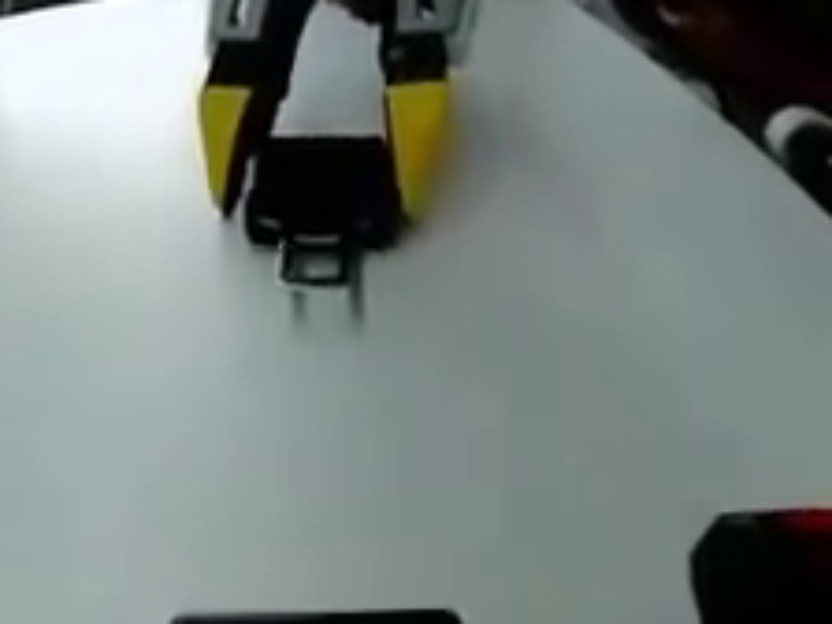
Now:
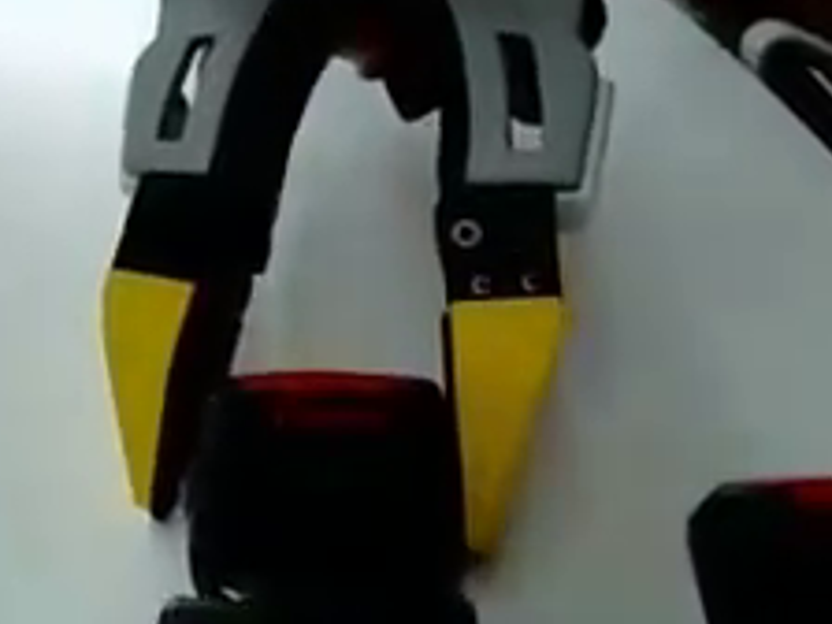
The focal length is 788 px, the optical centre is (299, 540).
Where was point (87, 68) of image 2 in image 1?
[124, 134]
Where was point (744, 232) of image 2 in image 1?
[747, 293]
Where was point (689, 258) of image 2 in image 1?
[692, 316]
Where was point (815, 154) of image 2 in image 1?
[819, 222]
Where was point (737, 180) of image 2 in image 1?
[742, 246]
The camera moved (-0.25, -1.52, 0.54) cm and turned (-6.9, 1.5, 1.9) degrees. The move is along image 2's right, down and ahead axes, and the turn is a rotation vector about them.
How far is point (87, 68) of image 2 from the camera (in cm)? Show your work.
Match in image 1: (124, 134)
Lens distortion: too large to triangulate
Estimated depth ~ 27.4 cm
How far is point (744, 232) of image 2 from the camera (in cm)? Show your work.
Match in image 1: (747, 293)
Lens distortion: too large to triangulate
Estimated depth ~ 22.0 cm
